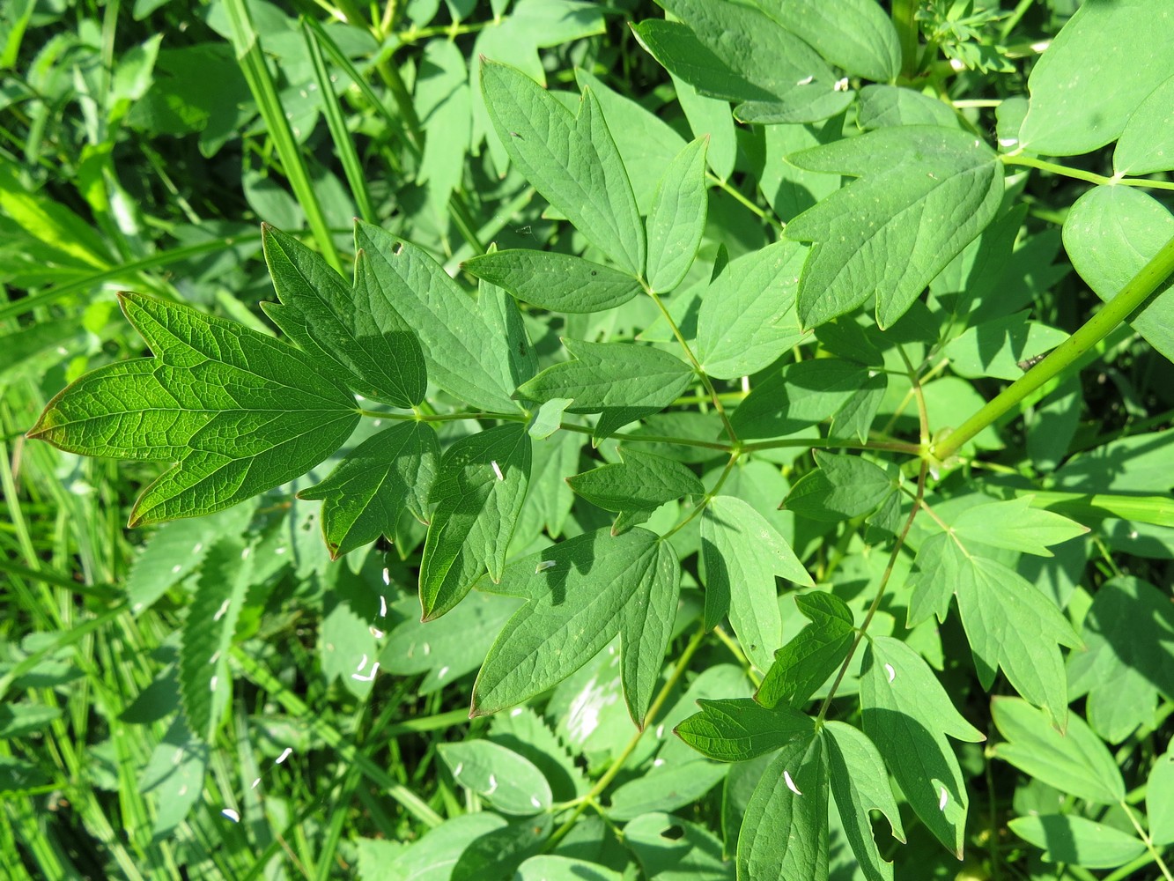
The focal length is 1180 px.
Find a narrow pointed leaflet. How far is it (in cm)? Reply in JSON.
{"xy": [203, 411], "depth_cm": 21.2}
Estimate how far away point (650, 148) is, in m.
0.303
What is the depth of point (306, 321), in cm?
22.1
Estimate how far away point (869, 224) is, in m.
0.231
